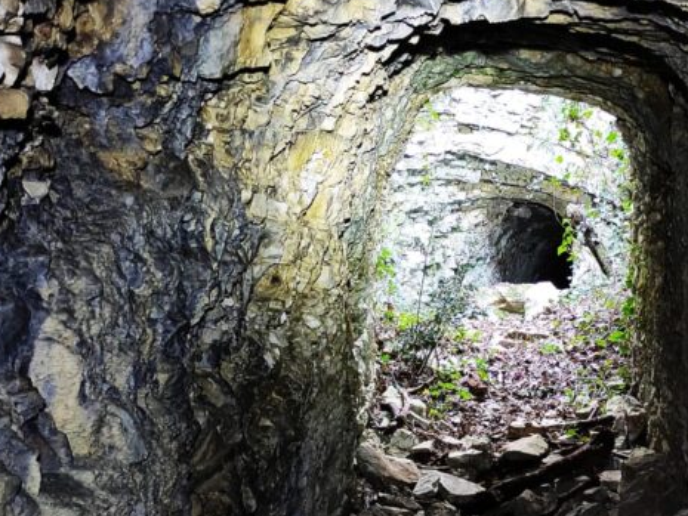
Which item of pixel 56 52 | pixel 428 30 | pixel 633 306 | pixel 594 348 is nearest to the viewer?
pixel 56 52

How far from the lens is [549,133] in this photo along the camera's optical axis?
10.8 metres

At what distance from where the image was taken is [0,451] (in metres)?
2.54

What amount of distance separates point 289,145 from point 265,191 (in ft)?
0.90

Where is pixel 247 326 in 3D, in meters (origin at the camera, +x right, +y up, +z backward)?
(-0.39, -0.29, -3.80)

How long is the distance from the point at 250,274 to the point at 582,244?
9254mm

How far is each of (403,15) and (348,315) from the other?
2.17 m

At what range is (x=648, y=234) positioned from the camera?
7017mm

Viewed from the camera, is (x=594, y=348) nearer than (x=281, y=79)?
No

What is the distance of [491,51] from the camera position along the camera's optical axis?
5376mm

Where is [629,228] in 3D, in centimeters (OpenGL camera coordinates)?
(286, 30, -894)

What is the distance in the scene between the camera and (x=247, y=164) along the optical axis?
143 inches

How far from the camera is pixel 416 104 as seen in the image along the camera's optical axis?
6.10m

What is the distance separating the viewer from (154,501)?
121 inches

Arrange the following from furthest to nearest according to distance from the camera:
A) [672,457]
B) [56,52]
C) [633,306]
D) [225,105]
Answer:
[633,306], [672,457], [225,105], [56,52]

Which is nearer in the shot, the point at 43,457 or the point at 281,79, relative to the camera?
the point at 43,457

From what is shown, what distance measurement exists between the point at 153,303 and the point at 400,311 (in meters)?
7.58

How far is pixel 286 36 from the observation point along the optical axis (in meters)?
3.53

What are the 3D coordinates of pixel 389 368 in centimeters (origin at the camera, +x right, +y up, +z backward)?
(50, -121, -978)

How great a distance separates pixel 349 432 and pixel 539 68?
2.64 metres

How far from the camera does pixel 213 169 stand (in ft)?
11.1

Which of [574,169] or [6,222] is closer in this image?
[6,222]

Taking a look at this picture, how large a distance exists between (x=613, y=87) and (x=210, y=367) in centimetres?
372
